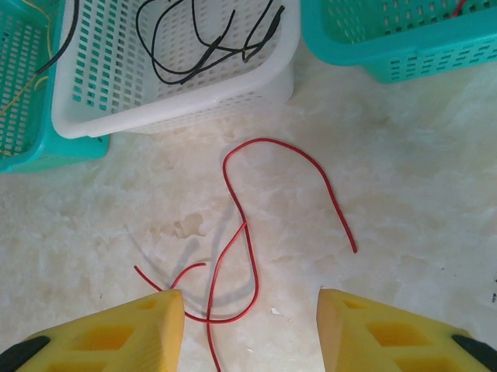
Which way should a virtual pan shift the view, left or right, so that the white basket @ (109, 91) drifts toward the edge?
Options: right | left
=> right
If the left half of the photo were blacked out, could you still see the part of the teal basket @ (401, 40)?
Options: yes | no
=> yes
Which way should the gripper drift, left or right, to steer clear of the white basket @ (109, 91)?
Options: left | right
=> right
